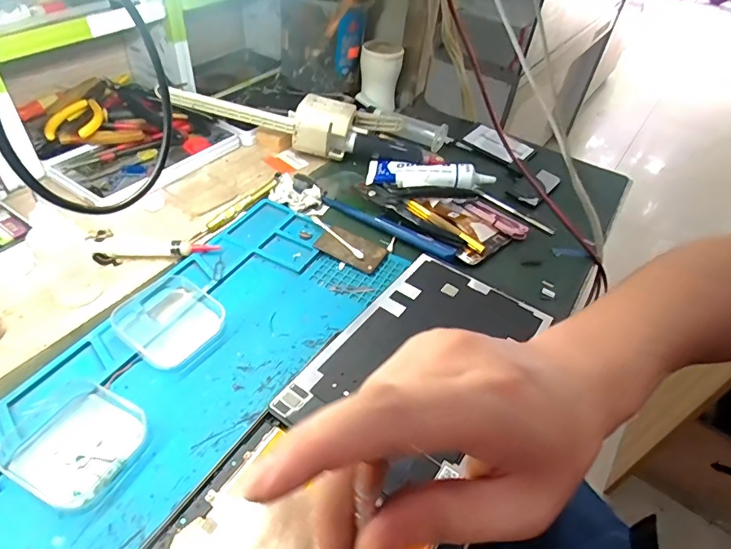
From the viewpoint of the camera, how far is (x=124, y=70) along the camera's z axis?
1.950 feet

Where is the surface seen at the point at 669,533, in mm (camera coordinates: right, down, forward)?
(702, 596, 1076)

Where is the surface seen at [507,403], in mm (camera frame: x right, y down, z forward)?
(45, 41, 147)

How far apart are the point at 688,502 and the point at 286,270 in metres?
1.121

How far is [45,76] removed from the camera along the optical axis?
55.0 cm

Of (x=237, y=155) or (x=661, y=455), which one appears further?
(x=661, y=455)

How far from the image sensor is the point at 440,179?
492mm

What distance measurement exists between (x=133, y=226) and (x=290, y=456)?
0.371m

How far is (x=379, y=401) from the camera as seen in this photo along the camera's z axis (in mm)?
135

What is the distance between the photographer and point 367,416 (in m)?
0.133

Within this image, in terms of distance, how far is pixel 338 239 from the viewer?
0.429 meters

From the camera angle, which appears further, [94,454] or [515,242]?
[515,242]

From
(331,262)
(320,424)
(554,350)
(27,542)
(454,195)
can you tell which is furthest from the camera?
(454,195)

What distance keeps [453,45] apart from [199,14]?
16.40 inches

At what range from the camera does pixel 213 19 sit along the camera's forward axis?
0.717 m

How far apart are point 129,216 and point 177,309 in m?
0.142

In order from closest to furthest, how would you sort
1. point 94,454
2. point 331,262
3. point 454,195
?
point 94,454, point 331,262, point 454,195

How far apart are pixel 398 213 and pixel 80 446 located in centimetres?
31.3

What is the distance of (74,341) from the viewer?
0.331 metres

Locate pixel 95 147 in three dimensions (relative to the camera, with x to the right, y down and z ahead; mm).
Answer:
(-286, -135, 495)

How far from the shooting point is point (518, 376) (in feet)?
0.510

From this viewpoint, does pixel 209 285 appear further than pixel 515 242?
No

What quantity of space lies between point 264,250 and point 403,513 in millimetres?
300
